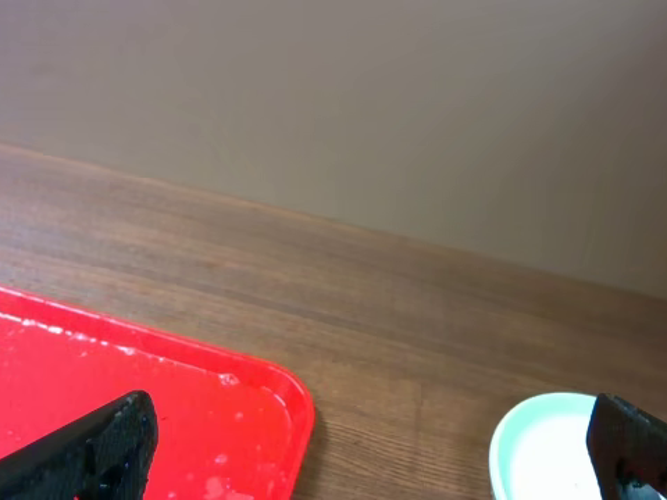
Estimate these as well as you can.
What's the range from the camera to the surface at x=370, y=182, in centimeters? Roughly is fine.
61 centimeters
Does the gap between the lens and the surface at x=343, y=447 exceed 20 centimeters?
yes
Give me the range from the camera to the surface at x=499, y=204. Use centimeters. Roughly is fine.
60 centimeters
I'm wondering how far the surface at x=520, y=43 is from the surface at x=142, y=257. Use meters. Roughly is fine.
0.48 meters
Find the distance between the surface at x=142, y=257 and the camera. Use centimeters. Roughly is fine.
47 centimeters
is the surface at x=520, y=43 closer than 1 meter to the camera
yes
